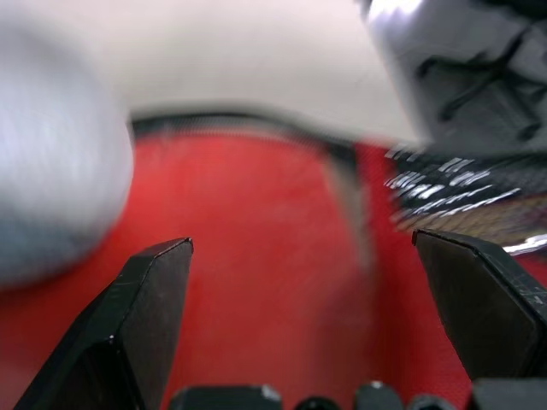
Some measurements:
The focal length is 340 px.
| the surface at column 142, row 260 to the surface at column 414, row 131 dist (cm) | 18.0 |
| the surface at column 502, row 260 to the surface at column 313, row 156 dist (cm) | 11.1 |
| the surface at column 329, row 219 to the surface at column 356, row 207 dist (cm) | 1.4 |
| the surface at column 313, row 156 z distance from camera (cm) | 17.3 |
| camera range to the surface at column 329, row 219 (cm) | 15.1 |
